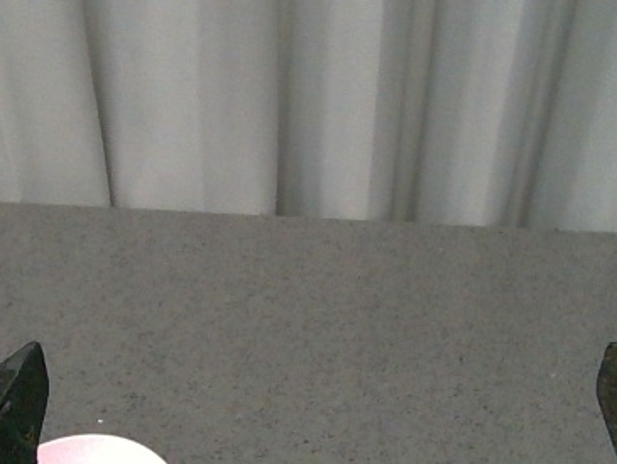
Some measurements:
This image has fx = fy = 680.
Query: Is the point at (141, 9) more distant from the camera than 29 centimeters?
Result: yes
Query: Under 24 centimeters from the camera, the point at (90, 21)?
Result: no
Query: What's the distance from my viewpoint to the point at (180, 220), in cm? Round it. Just the number.
Result: 67
Query: What is the depth value of the point at (139, 298), in cm? Round it. Just the number.
Result: 56
Query: how much behind the point at (232, 329) is the point at (105, 220)
Use cm. Round it. Just the number.
Result: 13
Query: does the point at (310, 253) exceed 100 centimeters in distance from the camera
Result: no
Query: Checking: how far is the point at (90, 21) from the point at (310, 253), in cm? Round it. Just the number.
Result: 30
